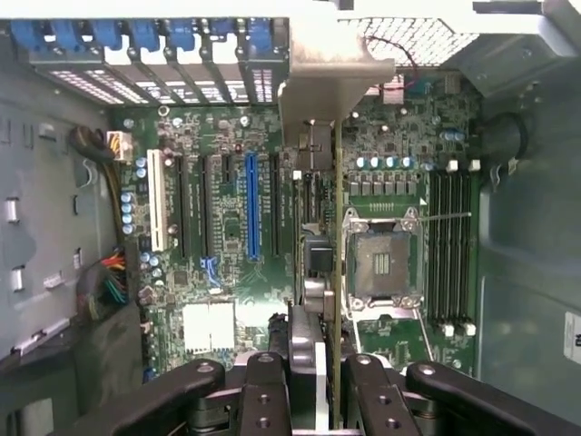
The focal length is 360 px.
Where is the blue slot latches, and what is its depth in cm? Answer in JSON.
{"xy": [182, 37], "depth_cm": 19.1}
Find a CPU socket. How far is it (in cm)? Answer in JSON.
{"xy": [381, 263], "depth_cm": 32.5}
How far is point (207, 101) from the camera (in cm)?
29.7
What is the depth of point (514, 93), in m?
0.250
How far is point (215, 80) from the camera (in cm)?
24.5
